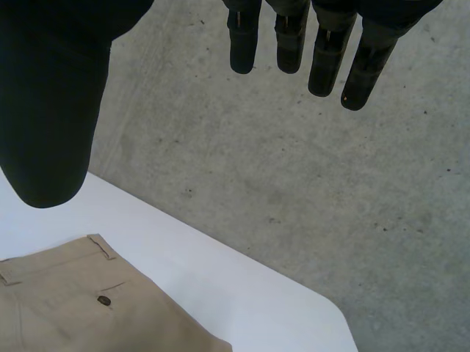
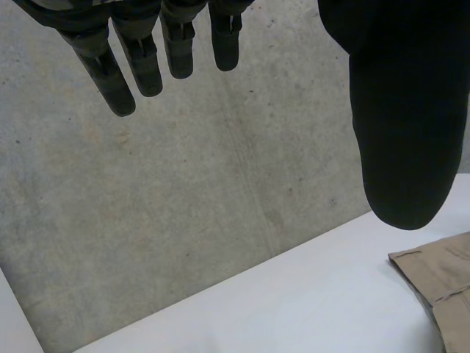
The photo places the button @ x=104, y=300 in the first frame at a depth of 35.1 cm.
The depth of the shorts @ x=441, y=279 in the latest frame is 46.4 cm.
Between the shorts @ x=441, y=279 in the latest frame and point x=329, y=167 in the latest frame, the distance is 39.9 cm.
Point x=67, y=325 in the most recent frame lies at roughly 64.2 cm from the camera.
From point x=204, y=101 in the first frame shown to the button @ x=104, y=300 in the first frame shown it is 44.6 cm.
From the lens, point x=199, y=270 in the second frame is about 72.0 cm away.
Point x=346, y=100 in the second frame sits 80.4 cm from the camera.
